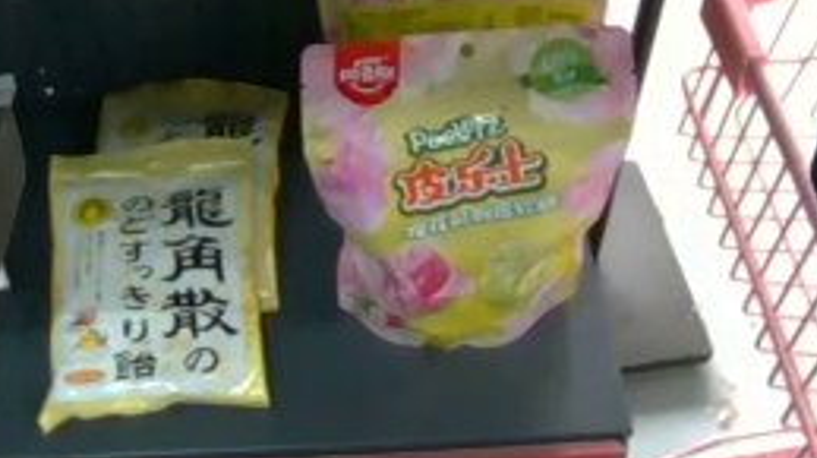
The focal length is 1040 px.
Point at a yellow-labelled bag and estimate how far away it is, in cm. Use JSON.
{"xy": [152, 206], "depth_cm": 65.2}
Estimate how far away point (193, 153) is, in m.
0.68
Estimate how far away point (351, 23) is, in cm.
59.7
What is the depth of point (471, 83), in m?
0.53
